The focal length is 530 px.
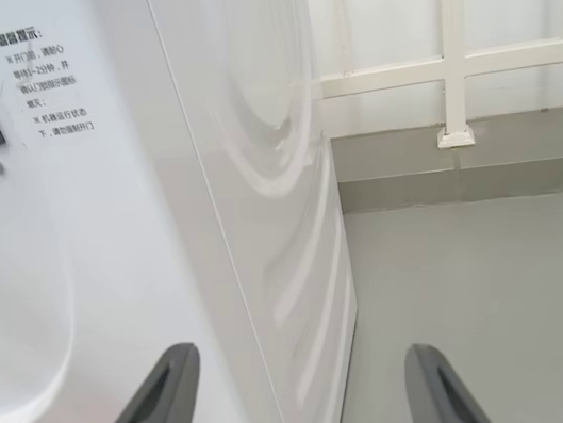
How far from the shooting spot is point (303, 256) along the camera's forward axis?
1.645ft

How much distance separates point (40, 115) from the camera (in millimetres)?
247

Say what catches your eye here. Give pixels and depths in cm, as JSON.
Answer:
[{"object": "white railing", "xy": [457, 50], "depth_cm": 98.9}]

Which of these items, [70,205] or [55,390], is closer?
[70,205]

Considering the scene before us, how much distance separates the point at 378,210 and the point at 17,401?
30.80 inches

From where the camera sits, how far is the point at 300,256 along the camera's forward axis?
493mm

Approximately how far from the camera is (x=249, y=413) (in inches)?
13.27

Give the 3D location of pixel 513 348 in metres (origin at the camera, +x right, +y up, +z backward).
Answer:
(0.302, -0.178, -0.657)

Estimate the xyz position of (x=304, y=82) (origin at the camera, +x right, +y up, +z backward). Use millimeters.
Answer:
(25, 133, -565)

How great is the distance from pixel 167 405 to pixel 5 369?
1.222 feet

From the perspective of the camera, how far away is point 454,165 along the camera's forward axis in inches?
39.40

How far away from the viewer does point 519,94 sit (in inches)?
44.89

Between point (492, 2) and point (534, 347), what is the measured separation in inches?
26.59

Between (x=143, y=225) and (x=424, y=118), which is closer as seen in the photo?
(x=143, y=225)

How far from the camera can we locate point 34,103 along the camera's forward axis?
9.66 inches

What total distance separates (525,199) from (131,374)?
841 millimetres

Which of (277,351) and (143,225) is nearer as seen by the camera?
(143,225)

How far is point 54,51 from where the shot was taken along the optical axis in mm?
232
